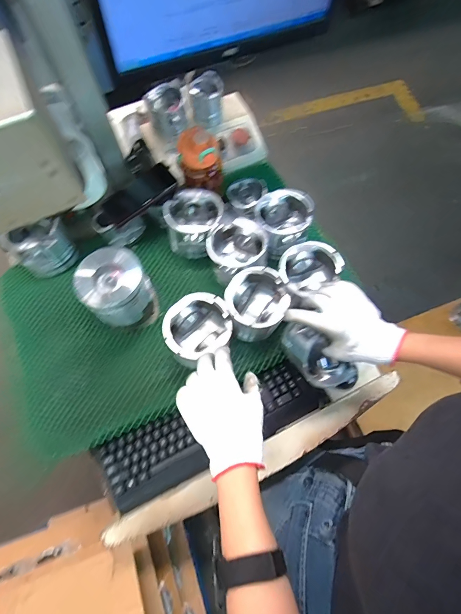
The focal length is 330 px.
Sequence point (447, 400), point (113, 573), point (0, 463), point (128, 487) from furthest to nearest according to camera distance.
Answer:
point (0, 463) > point (113, 573) > point (128, 487) > point (447, 400)

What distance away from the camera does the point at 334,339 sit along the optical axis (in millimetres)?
507

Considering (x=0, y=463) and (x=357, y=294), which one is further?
(x=0, y=463)

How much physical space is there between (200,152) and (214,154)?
27 mm

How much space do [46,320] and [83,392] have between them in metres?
0.17

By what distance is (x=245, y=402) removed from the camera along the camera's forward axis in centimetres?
42.5

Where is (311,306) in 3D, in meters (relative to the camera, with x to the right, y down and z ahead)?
(0.126, -0.001, 0.513)

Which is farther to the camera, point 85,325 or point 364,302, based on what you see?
point 85,325

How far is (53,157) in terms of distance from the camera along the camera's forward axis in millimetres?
275

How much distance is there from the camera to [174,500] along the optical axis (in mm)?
622

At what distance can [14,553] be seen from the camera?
0.94 meters

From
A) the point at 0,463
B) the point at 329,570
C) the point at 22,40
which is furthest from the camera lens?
the point at 0,463

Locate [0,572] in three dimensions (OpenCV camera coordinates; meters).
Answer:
(-0.603, 0.697, 0.865)

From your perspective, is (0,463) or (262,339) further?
(0,463)

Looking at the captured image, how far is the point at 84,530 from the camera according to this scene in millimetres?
1016

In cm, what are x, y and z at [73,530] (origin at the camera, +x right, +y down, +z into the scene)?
(-47.9, 68.4, 100.8)

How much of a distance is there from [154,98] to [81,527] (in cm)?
121.7

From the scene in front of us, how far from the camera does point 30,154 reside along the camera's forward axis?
267mm

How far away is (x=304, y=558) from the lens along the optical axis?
0.40m

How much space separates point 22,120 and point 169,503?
634 millimetres

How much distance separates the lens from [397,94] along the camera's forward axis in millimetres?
2031

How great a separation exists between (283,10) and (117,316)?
654 millimetres

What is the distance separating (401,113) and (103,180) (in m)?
2.08
